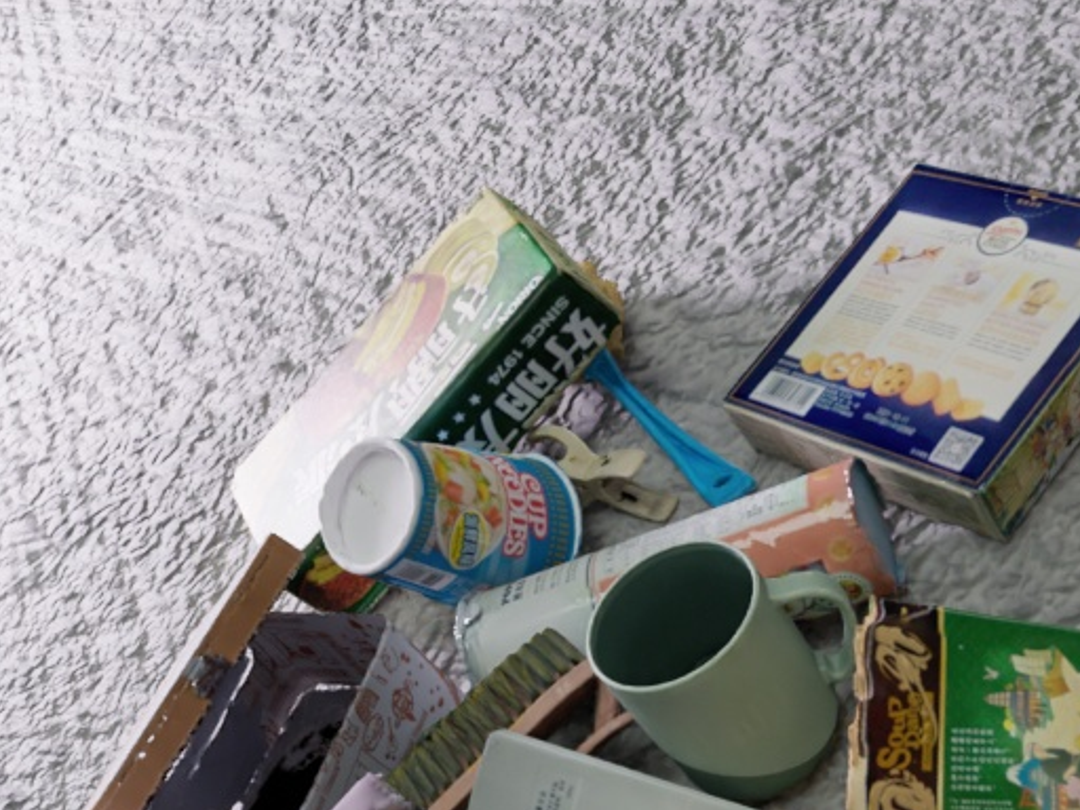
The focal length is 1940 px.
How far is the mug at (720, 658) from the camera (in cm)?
87.6
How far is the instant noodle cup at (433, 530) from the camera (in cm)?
100.4
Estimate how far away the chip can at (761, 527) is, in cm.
95.0
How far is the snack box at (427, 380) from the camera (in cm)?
109.8
